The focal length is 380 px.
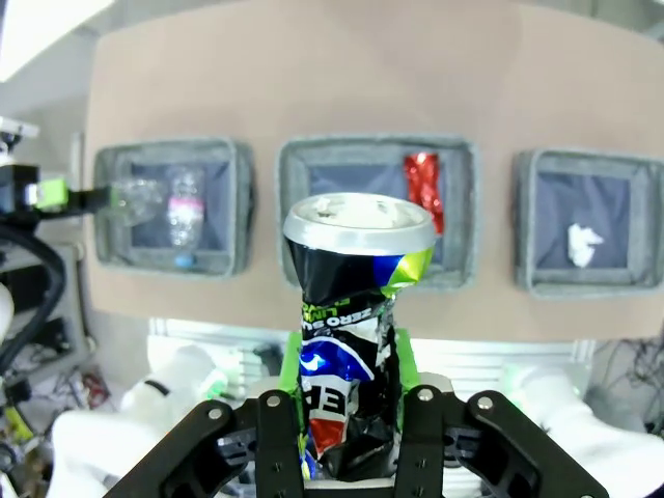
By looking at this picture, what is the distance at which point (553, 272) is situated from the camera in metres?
0.558

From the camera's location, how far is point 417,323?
2.019 ft

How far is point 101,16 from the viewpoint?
151.1cm

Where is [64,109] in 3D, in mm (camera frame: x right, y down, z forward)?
(-1452, -815, 1611)

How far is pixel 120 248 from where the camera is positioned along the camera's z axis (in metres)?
0.665

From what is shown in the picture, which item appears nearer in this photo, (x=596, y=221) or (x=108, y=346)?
(x=596, y=221)

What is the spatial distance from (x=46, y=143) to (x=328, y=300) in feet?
7.622

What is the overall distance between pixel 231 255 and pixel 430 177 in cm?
31.5

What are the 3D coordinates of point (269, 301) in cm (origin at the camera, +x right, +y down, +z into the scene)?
(-10.4, 7.5, 64.8)

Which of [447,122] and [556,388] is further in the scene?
[556,388]

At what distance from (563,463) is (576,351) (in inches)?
32.82

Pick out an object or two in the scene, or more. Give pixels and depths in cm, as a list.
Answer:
- crumpled dark printed can (353, 311): 11.4 cm

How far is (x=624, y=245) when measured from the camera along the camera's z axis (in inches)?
20.97

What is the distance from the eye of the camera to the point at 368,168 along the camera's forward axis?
58.5 centimetres

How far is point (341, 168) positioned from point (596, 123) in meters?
0.460

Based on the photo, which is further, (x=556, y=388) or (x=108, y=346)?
(x=108, y=346)

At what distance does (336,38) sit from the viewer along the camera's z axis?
1.849 feet

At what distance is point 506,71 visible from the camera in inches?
20.86
